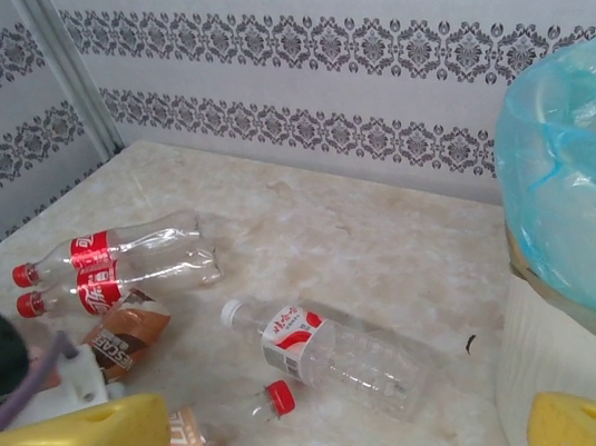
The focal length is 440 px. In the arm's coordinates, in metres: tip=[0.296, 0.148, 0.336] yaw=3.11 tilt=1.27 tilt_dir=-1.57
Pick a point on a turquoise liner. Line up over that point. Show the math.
Turquoise liner: at (568, 200)
Spot straight below the gripper: below the picture
Gap right in the picture ≈ 0.092 m
Gap up in the picture ≈ 0.104 m
Picture right, in the arm's axes = (cos(yaw), sin(yaw)) = (cos(3.11), sin(3.11)) = (-1.000, 0.032)
Picture up, in the arm's axes = (-sin(yaw), cos(yaw)) = (-0.032, -1.000)
Move = gap right * picture right + gap up * picture up = 0.092 * (-1.000, 0.032) + 0.104 * (-0.032, -1.000) = (-0.095, -0.101) m
New position = tip + move = (0.296, 0.148) + (-0.095, -0.101) = (0.201, 0.047) m
Length of the move = sqrt((-0.095)^2 + (-0.101)^2) = 0.139 m
Already lined up (within 0.02 m)? 0.139 >= 0.02, so no
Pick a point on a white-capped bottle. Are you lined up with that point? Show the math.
White-capped bottle: at (334, 356)
Spot straight below the gripper: below the picture
Gap right in the picture ≈ -0.040 m
Gap up in the picture ≈ 0.197 m
Picture right, in the arm's axes = (cos(yaw), sin(yaw)) = (cos(3.11), sin(3.11)) = (-1.000, 0.032)
Picture up, in the arm's axes = (-sin(yaw), cos(yaw)) = (-0.032, -1.000)
Move = gap right * picture right + gap up * picture up = -0.040 * (-1.000, 0.032) + 0.197 * (-0.032, -1.000) = (0.034, -0.198) m
New position = tip + move = (0.296, 0.148) + (0.034, -0.198) = (0.330, -0.050) m
Length of the move = sqrt(0.034^2 + (-0.198)^2) = 0.201 m
Lined up (within 0.02 m)? 0.201 >= 0.02, so no
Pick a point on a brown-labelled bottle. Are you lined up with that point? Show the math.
Brown-labelled bottle: at (128, 339)
Spot straight below the gripper: below the picture
Gap right in the picture ≈ -0.257 m
Gap up in the picture ≈ 0.226 m
Picture right, in the arm's axes = (cos(yaw), sin(yaw)) = (cos(3.11), sin(3.11)) = (-1.000, 0.032)
Picture up, in the arm's axes = (-sin(yaw), cos(yaw)) = (-0.032, -1.000)
Move = gap right * picture right + gap up * picture up = -0.257 * (-1.000, 0.032) + 0.226 * (-0.032, -1.000) = (0.250, -0.234) m
New position = tip + move = (0.296, 0.148) + (0.250, -0.234) = (0.546, -0.086) m
Length of the move = sqrt(0.250^2 + (-0.234)^2) = 0.342 m
Lined up (within 0.02 m)? 0.342 >= 0.02, so no
